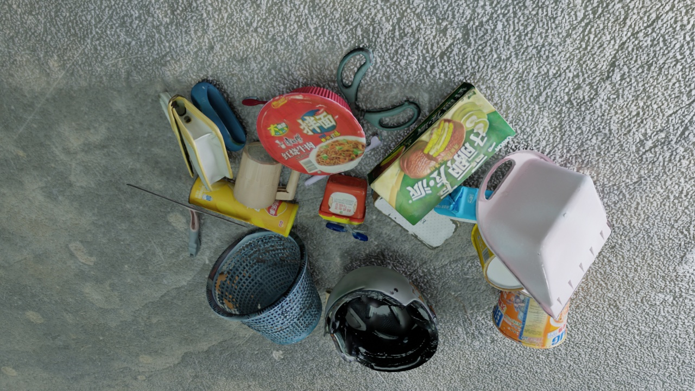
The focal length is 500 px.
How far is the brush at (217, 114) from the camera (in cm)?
90.8
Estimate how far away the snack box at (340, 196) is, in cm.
97.2
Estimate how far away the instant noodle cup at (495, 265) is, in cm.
96.9
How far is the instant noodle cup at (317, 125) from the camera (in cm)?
87.6
